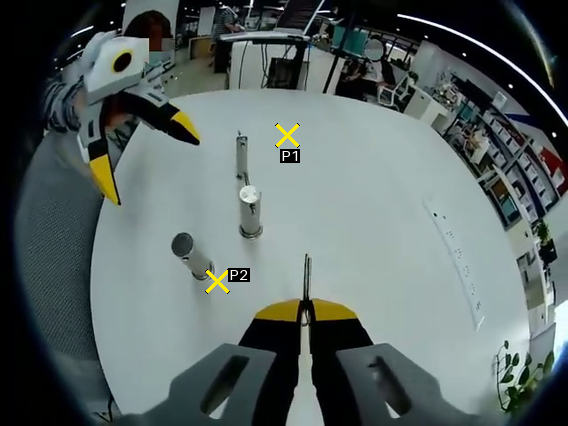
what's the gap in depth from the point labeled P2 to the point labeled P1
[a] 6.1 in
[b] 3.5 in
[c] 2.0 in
a
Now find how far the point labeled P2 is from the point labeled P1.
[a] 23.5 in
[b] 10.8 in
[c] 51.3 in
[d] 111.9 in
b
